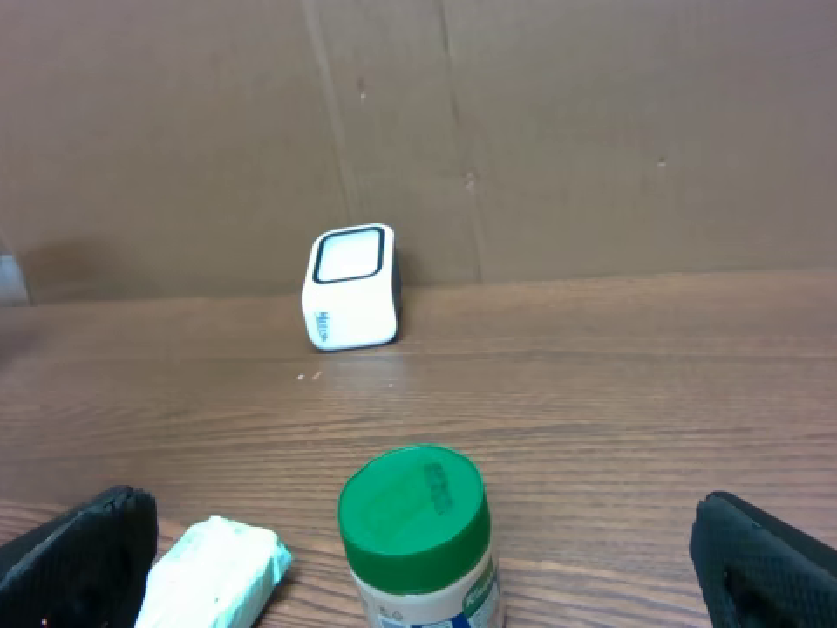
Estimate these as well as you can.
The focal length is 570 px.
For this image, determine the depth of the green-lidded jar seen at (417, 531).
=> about 0.228 metres
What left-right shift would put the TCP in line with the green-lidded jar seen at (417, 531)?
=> 0.004 metres to the left
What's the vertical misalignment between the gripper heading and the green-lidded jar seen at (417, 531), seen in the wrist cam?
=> 0.104 metres down
